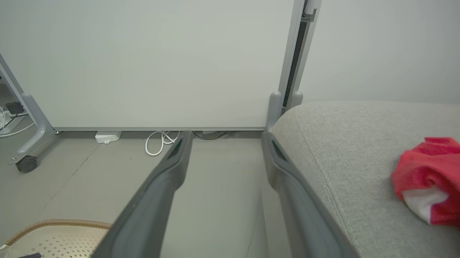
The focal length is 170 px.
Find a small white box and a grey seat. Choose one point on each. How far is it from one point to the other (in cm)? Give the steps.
Small white box: pixel (107, 136), depth ≈ 74.8 cm
Grey seat: pixel (352, 143), depth ≈ 24.0 cm
Offset in the image plane ≈ 69.8 cm
Depth offset = 74.8 − 24.0 = 50.8 cm
Total distance = √(offset in the image plane² + depth offset²) = √(69.8² + 50.8²) = 86.3 cm
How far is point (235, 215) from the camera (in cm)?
51.0
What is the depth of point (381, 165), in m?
0.20
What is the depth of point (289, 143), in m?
0.30
